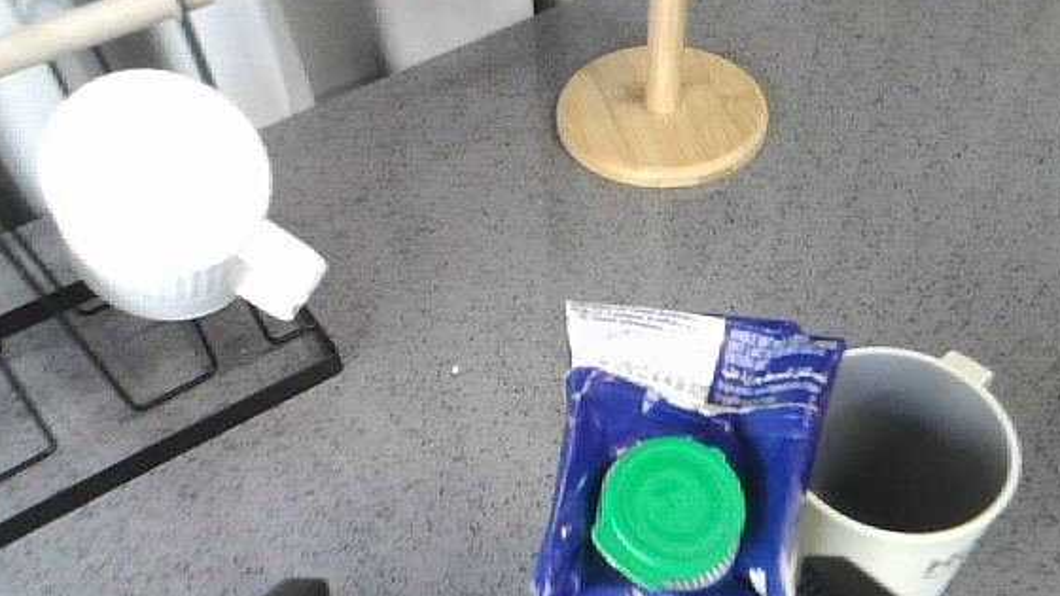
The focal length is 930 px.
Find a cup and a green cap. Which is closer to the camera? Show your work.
Cup: at (156, 175), depth ≈ 34.3 cm
Green cap: at (672, 506), depth ≈ 20.3 cm
Compare the depths: 20.3 < 34.3
Closer: green cap
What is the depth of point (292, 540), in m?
0.420
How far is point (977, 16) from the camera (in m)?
0.644
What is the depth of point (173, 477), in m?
0.442
